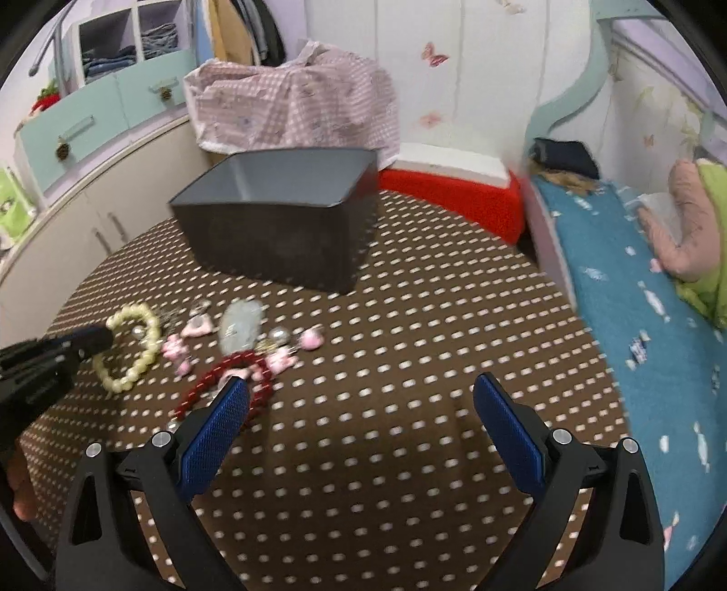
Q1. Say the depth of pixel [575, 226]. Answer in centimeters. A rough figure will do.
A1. 72 cm.

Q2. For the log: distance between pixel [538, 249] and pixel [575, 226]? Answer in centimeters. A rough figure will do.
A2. 18 cm.

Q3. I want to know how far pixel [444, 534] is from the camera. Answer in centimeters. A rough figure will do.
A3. 9 cm.

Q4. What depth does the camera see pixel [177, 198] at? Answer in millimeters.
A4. 173 mm.

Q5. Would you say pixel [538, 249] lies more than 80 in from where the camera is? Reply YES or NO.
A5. NO.

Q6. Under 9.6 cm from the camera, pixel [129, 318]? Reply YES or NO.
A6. NO.

